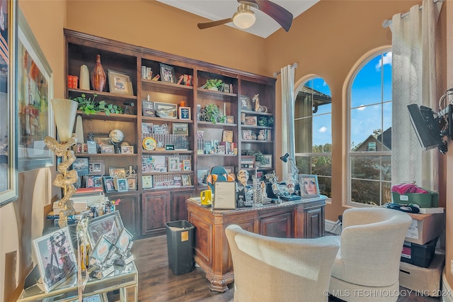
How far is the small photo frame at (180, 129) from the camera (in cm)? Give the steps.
Edge pixels: (172, 129), (188, 129)
Physical size ~ 30.6 cm
Apparent size = 188 - 172 = 16 px
Focal length ~ 220 px
Depth = focal length * physical size / apparent size = 220 * 30.6 / 16 = 420.8 cm
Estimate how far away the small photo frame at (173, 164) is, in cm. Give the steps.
Edge pixels: (173, 156), (173, 171)
Physical size ~ 26.0 cm
Apparent size = 171 - 156 = 15 px
Depth = focal length * physical size / apparent size = 220 * 26.0 / 15 = 381.3 cm
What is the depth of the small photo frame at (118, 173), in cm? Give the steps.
Edge pixels: (109, 172), (126, 172)
Physical size ~ 27.3 cm
Apparent size = 126 - 109 = 17 px
Depth = focal length * physical size / apparent size = 220 * 27.3 / 17 = 353.3 cm
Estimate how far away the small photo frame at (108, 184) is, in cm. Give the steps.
Edge pixels: (107, 176), (109, 192)
Physical size ~ 25.6 cm
Apparent size = sqrt((109 - 107)**2 + (192 - 176)**2) = 16 px
Depth = focal length * physical size / apparent size = 220 * 25.6 / 16 = 352.0 cm
